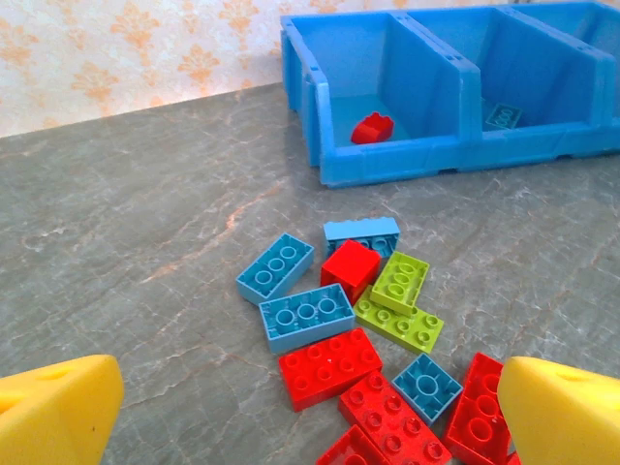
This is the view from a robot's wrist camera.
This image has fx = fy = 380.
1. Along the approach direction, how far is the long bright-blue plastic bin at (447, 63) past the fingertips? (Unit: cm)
Approximately 34.8 centimetres.
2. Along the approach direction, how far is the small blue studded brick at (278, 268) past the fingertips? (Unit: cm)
Approximately 20.1 centimetres.
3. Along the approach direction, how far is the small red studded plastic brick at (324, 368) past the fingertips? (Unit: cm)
Approximately 11.3 centimetres.
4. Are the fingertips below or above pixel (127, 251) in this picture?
The fingertips appear below pixel (127, 251) in the picture.
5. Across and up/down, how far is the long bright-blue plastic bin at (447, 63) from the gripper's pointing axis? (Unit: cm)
The alignment correction needed for the long bright-blue plastic bin at (447, 63) in gripper coordinates is 13.5 centimetres to the right and 6.0 centimetres up.
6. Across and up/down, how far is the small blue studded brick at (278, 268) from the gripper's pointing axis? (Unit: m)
To line the gripper up with the small blue studded brick at (278, 268) in its own frame, it should move 0.026 metres to the left and 0.091 metres down.
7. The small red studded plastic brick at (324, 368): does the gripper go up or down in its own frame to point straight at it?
To aim directly at the small red studded plastic brick at (324, 368), the end effector must shift, in its own frame, down.
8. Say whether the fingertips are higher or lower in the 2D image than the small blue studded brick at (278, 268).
The fingertips are lower in the 2D image.
